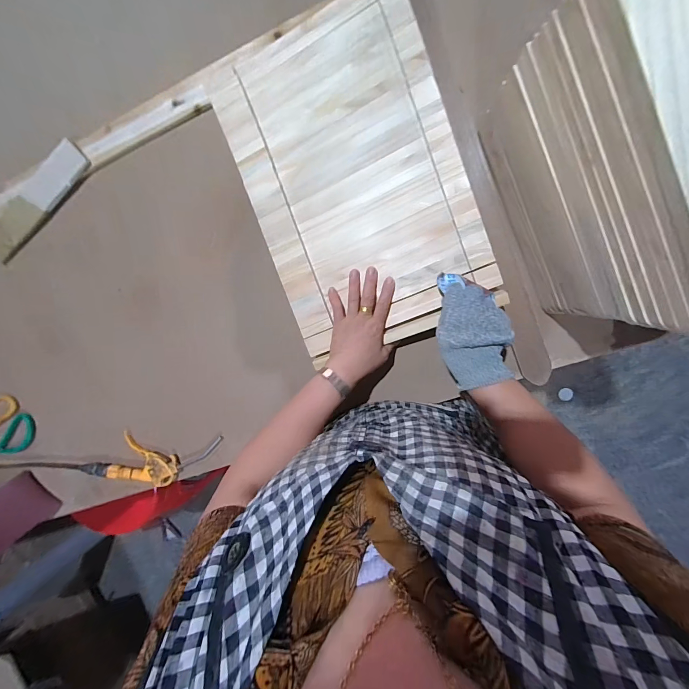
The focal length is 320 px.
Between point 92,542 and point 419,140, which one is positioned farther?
point 92,542

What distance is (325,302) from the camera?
506 millimetres

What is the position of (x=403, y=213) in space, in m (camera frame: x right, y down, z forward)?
(0.086, -0.191, 0.472)

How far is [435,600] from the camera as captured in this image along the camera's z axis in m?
0.173

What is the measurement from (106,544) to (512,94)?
6.422ft

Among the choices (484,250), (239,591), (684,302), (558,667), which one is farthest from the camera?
(484,250)

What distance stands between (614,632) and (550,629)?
0.032 m

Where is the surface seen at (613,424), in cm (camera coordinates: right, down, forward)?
(105.1, 31.2, 126.9)

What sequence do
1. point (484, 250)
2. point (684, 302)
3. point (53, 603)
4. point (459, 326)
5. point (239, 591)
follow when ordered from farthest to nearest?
point (53, 603) > point (484, 250) > point (459, 326) > point (684, 302) > point (239, 591)

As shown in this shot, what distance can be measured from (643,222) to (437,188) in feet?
0.793

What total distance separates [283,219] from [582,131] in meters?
0.373

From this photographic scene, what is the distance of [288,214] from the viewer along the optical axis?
0.501 metres

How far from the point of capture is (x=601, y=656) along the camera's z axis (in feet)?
0.492

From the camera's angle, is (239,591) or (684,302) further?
(684,302)

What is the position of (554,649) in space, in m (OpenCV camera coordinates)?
(0.099, 0.144, 0.153)

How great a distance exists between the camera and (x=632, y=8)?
0.220m

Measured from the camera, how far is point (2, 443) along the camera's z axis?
609mm

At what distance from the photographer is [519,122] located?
1.247ft

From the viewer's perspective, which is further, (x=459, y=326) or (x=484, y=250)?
(x=484, y=250)

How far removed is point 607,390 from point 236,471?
56.42 inches

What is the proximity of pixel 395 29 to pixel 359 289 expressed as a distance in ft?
1.114

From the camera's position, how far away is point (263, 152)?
1.615 ft

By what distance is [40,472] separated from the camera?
65.0 cm
